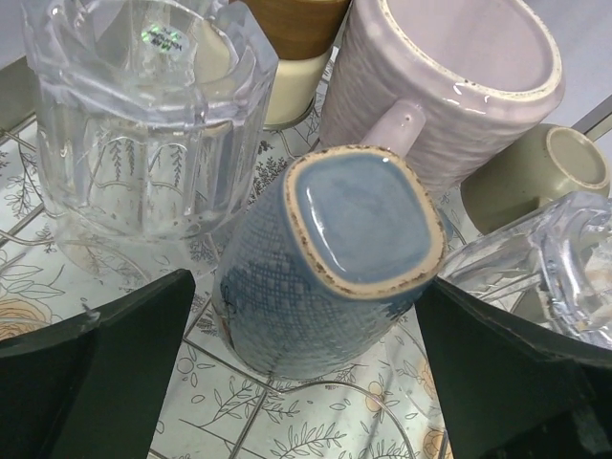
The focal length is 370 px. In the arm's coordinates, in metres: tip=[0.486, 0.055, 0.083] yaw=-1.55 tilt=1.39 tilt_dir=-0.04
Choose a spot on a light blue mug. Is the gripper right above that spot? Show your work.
Light blue mug: at (337, 249)
Going straight down, the gripper lands at: (298, 281)
Gap right in the image ≈ -0.008 m (measured parallel to the ground, though from here the point appears right of the landing spot)
Gap up in the image ≈ -0.016 m (measured parallel to the ground, though from here the point appears above the landing spot)
Image right, in the arm's axes = (cos(yaw), sin(yaw)) = (cos(-1.55), sin(-1.55)) = (0.021, -1.000)
Image up, in the arm's axes = (-sin(yaw), cos(yaw)) = (1.000, 0.021)
Move = gap right · image right + gap up · image up = -0.008 · (0.021, -1.000) + (-0.016) · (1.000, 0.021) = (-0.016, 0.008) m
Target = tip + move = (0.486, 0.055) + (-0.016, 0.008) = (0.470, 0.063) m
Length of the move = √((-0.016)² + 0.008²) = 0.018 m
Lined up (within 0.02 m)? 0.018 < 0.02, so yes
